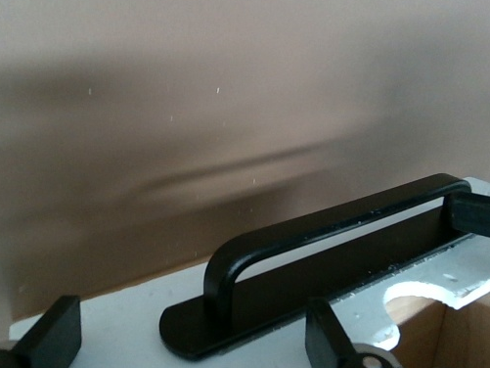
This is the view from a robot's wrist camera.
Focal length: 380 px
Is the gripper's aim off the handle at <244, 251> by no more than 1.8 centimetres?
No.
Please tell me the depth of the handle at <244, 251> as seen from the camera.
Around 16.4 centimetres.
